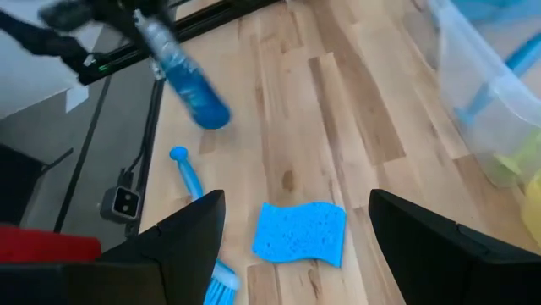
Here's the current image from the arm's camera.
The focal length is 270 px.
[INFO] the sponge located at (300, 231) forward separation from fingertips along the tool axis: 17.0 cm
[INFO] fingers-to-sponge located at (300, 231) vertical offset, gripper frame: 14.3 cm down
